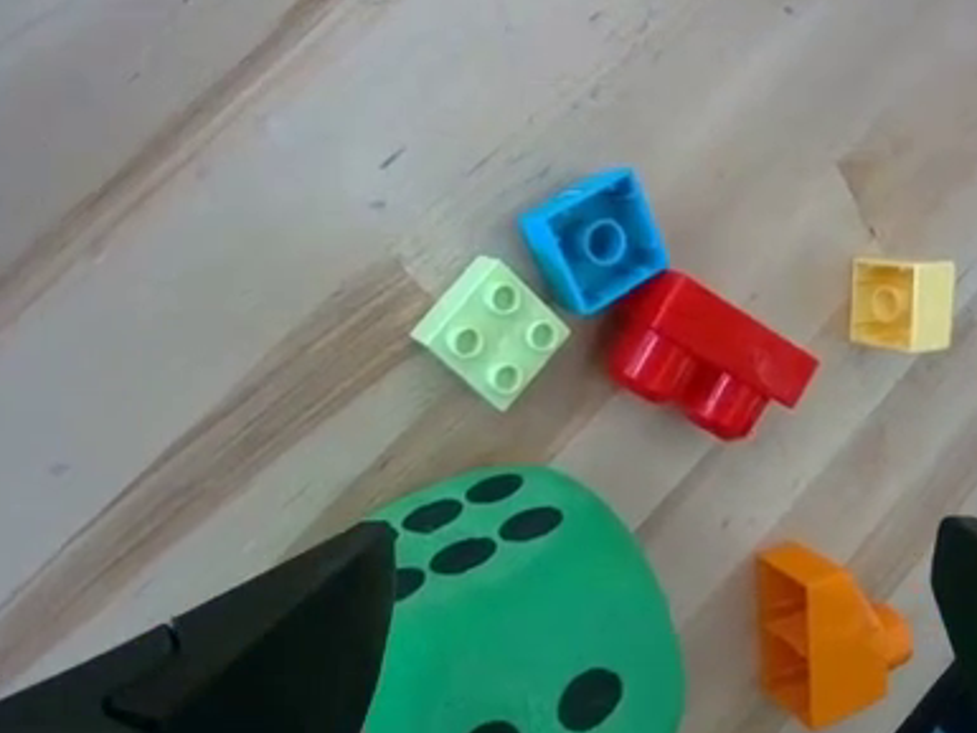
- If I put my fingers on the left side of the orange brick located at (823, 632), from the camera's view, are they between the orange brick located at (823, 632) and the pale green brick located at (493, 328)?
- yes
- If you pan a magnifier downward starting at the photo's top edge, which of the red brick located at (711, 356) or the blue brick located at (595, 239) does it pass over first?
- the blue brick
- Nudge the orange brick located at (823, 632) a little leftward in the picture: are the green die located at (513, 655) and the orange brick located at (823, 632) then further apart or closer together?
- closer together
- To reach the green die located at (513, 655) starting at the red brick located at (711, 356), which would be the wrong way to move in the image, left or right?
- right
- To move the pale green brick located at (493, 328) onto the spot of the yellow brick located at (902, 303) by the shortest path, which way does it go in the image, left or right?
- right
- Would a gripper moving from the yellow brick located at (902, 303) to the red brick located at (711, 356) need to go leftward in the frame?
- yes
